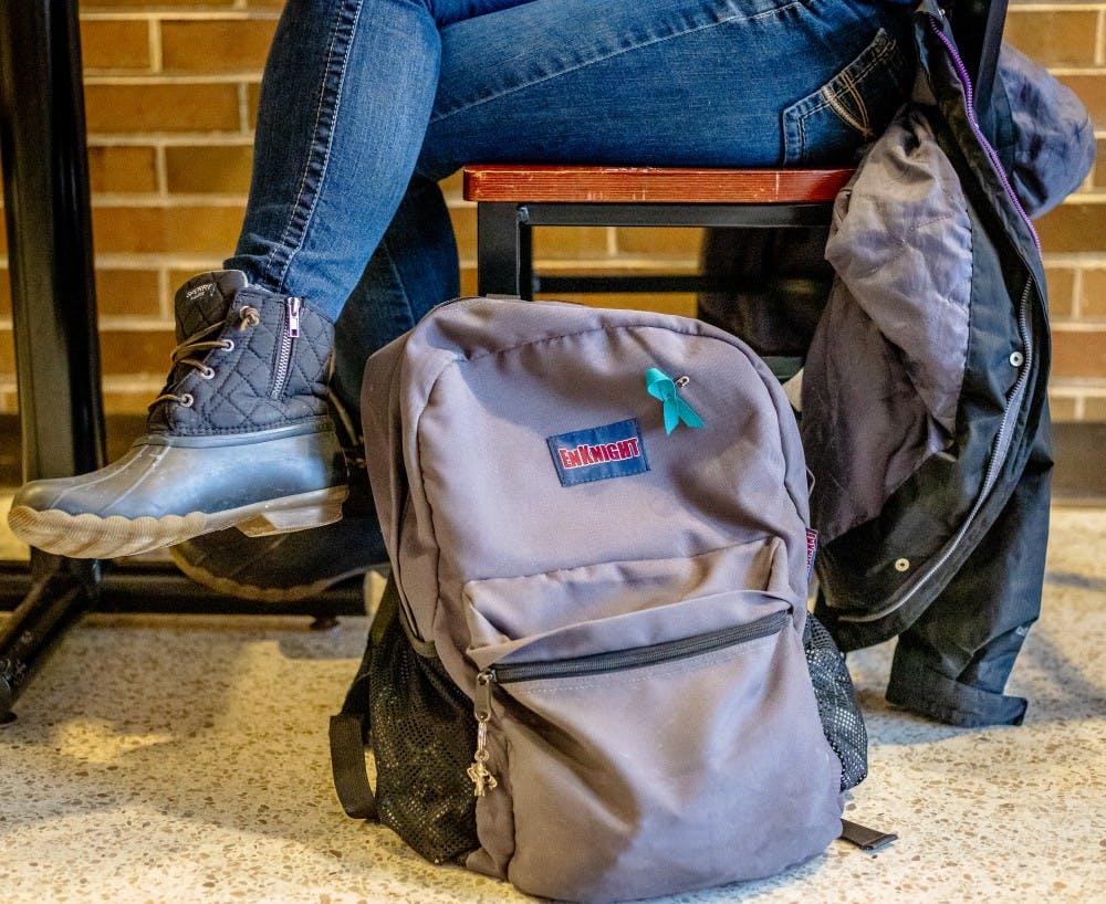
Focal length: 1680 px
From the viewpoint of this photo, the backpack zipper at column 601, row 668 is 1.22m away.
Relative to the camera, the gray backpack at column 592, row 608 sits at a depth of 1.25m.
The distance between the lens and the boot rubber sole at column 170, row 526 is 1.29m.
